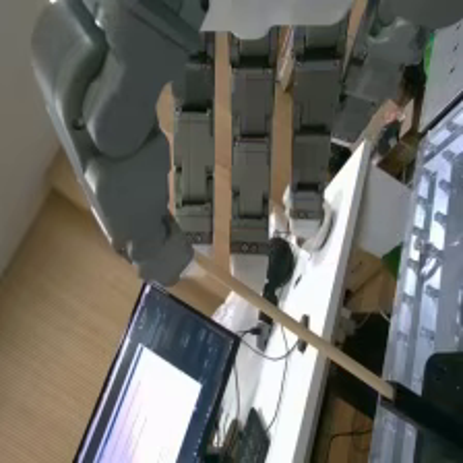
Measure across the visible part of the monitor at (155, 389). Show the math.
Physical size ≈ 32.0 cm
Edge pixels: (111, 372), (216, 414)
Size in pixels = √((216 − 111)² + (414 − 372)²) = 113 px
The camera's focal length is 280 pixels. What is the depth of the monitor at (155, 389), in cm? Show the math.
Depth = focal length × physical size ÷ size in pixels = 280 × 32.0 ÷ 113 = 79.3 cm
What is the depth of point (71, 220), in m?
2.47
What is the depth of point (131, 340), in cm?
83.8
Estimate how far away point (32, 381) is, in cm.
217.2
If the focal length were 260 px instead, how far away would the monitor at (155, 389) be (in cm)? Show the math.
Depth = focal length × physical size ÷ size in pixels = 260 × 32.0 ÷ 113 = 73.6 cm
